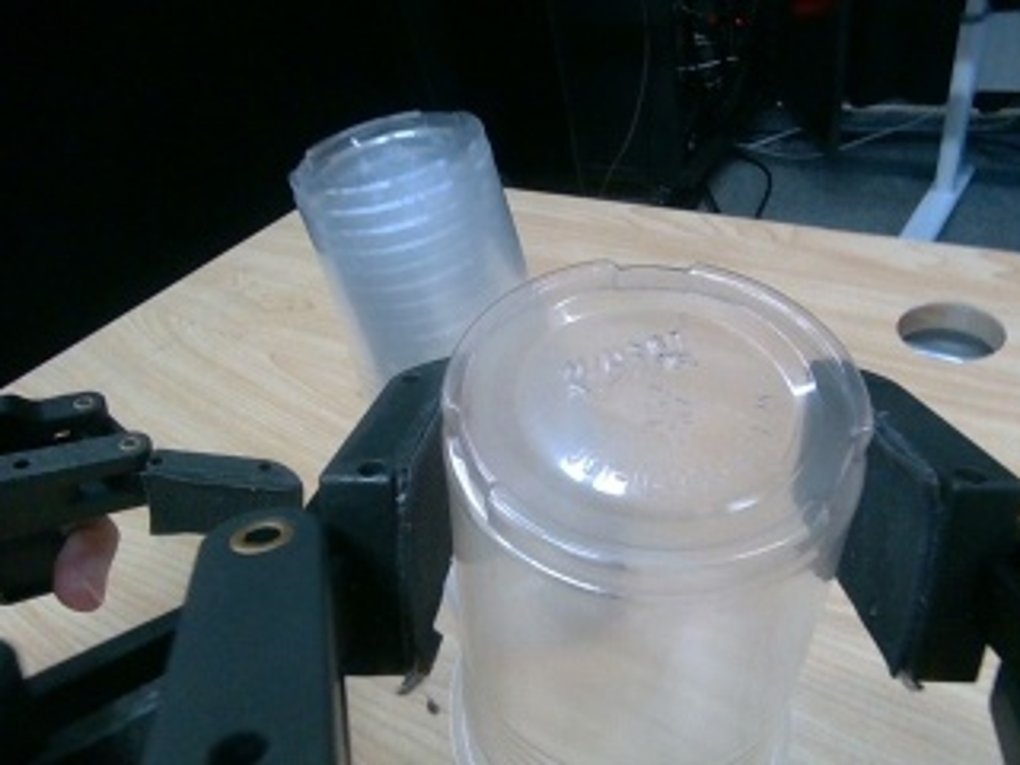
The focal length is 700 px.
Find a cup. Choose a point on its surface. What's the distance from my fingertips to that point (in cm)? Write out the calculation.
Where the fingertips would meet: pixel (620, 422), depth ≈ 11.2 cm
Cup: pixel (396, 183), depth ≈ 16.3 cm
Forward = object depth - fingertip depth = 16.3 - 11.2 = 5.1 cm
Right of the fingertips ≈ -4.9 cm
Down from the fingertips ≈ -5.3 cm
Total distance = √(forward² + right² + down²) = √(5.1² + (-4.9)² + (-5.3)²) = 8.8 cm
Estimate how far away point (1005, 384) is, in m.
0.322
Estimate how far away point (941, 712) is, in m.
0.220
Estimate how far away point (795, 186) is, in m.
1.780
